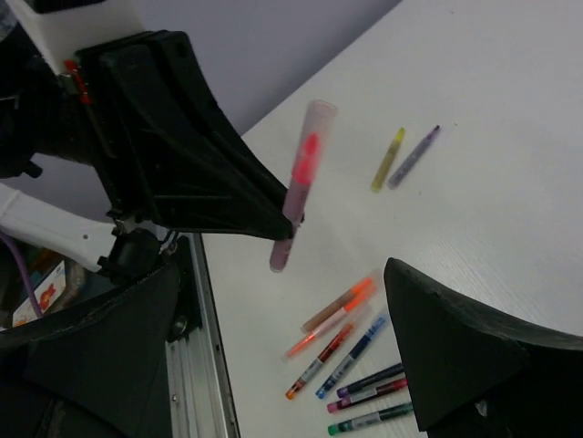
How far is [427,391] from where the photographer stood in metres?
0.103

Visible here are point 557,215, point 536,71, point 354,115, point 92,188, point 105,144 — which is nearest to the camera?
point 105,144

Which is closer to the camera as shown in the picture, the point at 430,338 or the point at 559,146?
the point at 430,338

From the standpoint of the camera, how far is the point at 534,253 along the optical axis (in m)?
0.341

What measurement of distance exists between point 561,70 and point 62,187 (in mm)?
872

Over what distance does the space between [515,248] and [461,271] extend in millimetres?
55

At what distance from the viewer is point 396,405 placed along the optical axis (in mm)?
345

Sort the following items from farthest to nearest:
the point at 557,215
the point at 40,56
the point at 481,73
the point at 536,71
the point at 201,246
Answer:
1. the point at 201,246
2. the point at 481,73
3. the point at 536,71
4. the point at 557,215
5. the point at 40,56

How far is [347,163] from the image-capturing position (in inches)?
21.22

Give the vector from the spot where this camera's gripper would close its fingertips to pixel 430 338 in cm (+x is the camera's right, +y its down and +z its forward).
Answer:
(4.4, 1.4, -4.9)

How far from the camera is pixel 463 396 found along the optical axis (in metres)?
0.081

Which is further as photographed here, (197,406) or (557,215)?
(197,406)

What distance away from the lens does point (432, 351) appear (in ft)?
0.324

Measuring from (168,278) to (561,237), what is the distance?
1.179ft

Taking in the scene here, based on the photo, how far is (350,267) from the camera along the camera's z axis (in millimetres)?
451

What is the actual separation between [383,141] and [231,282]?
1.017 ft

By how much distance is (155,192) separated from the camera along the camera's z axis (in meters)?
0.202

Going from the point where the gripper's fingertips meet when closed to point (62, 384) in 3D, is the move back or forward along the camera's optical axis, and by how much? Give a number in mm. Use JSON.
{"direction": "back", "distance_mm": 75}

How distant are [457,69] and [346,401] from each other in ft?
1.501

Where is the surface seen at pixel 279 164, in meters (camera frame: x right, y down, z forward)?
(-0.025, -0.100, 0.634)

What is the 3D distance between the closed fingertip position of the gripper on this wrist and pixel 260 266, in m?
0.396

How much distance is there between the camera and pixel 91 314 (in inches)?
3.54

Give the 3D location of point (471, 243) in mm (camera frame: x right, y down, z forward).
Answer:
(189, 23, 380)

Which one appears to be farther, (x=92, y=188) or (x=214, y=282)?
(x=92, y=188)

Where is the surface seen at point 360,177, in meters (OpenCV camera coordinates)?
(0.095, -0.063, 0.512)

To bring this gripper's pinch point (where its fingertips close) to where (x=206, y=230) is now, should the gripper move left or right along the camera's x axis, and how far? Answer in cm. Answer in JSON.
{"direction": "left", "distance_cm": 4.6}

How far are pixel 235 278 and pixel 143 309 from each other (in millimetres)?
452
